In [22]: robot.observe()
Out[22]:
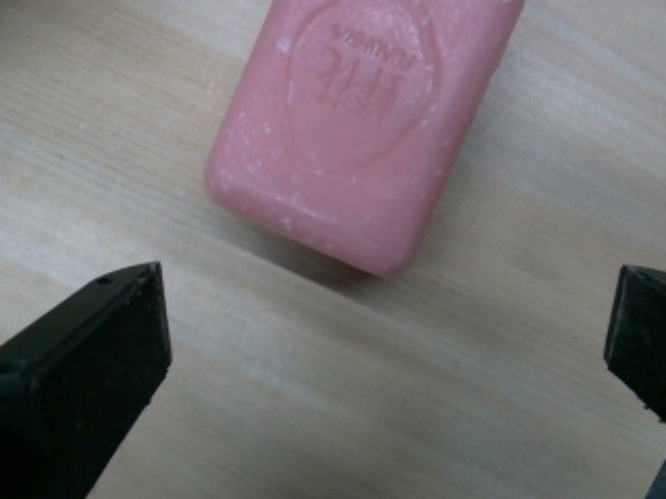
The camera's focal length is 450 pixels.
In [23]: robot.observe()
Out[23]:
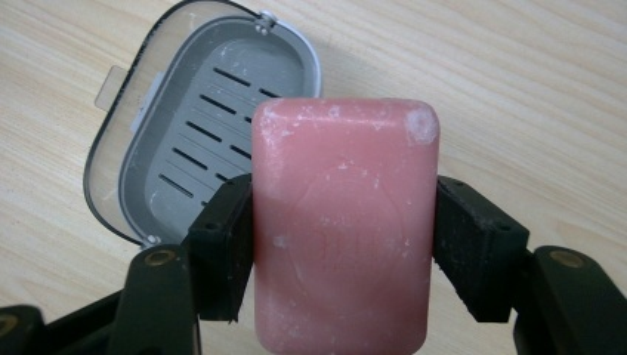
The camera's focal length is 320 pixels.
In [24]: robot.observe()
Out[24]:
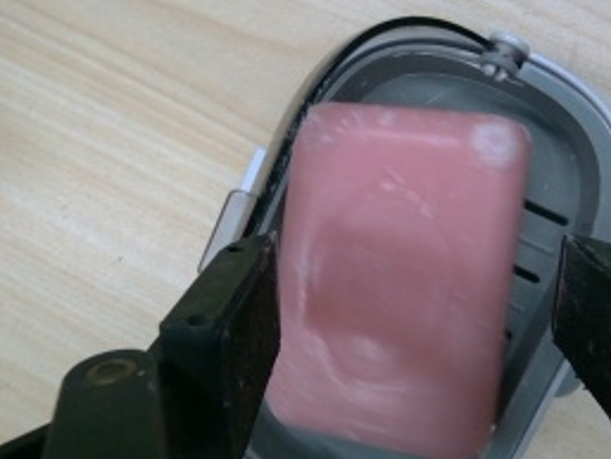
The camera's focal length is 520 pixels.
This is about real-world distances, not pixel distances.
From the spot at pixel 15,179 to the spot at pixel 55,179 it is 16 mm.
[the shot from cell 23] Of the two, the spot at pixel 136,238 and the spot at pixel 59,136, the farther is the spot at pixel 59,136.
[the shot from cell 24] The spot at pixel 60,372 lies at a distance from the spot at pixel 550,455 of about 179 mm.
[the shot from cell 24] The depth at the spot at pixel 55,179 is 201 mm.
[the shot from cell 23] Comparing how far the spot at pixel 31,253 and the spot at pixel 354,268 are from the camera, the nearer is the spot at pixel 354,268.
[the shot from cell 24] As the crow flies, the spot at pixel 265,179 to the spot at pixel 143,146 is 71 mm.
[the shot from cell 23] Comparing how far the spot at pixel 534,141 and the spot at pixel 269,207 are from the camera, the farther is the spot at pixel 534,141.
